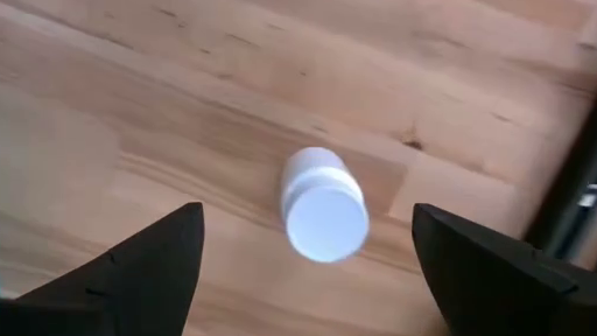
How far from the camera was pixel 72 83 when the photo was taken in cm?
20.4

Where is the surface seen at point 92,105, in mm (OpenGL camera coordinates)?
(-118, 36, -208)

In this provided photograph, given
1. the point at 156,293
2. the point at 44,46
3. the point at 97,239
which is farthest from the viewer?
the point at 97,239

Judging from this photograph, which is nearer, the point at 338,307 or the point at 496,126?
the point at 496,126

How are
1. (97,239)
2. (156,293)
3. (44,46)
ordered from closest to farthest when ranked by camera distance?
(156,293)
(44,46)
(97,239)

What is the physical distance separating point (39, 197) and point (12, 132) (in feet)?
0.14

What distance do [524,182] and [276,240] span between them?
152 mm

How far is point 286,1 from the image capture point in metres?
0.20

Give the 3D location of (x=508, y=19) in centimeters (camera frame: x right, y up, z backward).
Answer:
(11.4, 8.1, -20.6)

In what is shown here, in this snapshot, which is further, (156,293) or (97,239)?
(97,239)

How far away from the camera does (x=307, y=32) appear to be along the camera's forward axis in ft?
0.67

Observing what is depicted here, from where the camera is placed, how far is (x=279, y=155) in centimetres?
22.0

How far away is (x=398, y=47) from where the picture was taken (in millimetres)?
207

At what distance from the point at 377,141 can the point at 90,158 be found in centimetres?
16.9

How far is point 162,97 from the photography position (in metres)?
0.21

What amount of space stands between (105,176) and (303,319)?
15.3 cm

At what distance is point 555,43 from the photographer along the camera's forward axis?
21.0cm

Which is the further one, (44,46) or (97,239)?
(97,239)

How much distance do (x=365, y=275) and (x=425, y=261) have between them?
14.8 cm

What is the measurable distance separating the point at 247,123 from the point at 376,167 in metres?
0.08

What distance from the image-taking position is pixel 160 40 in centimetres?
20.0

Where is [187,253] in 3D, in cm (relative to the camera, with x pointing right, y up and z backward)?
(-2.7, -2.0, -8.9)

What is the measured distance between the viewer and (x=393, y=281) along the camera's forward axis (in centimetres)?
24.3
